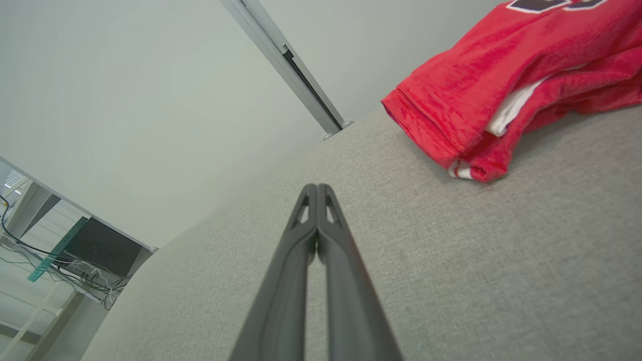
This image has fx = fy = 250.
The depth of the point at (327, 130) is 740 millimeters.
The point at (188, 24) lies at roughly 571 millimeters from the camera.
The vector from the point at (524, 96) to the point at (427, 249) has a length of 126 millimeters.
The point at (188, 24) and the point at (224, 14) are 94 millimeters apart.
The distance from the camera to the point at (434, 297) comes out to 158 millimeters.
The distance from the camera to the point at (427, 249) is 180 millimeters.
From the point at (459, 95) to the point at (434, 297) it is 158 millimeters.
